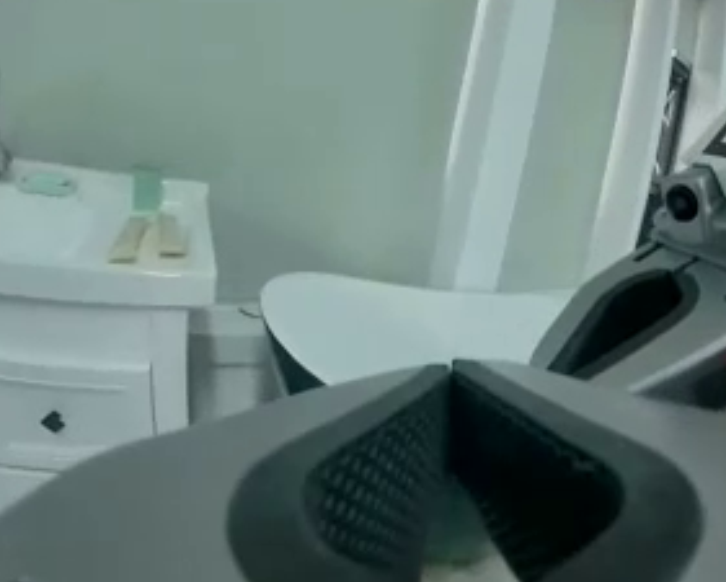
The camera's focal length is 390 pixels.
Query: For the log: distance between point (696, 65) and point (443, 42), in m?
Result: I'd say 2.129 meters.
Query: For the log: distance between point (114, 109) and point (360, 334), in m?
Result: I'd say 0.899 meters.
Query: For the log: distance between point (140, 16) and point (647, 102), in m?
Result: I'd say 2.171 meters.
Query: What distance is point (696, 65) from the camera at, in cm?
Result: It's 172.9 centimeters away.
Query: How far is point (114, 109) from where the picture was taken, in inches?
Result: It's 37.1 inches away.
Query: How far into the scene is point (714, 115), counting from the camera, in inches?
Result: The depth is 68.0 inches.
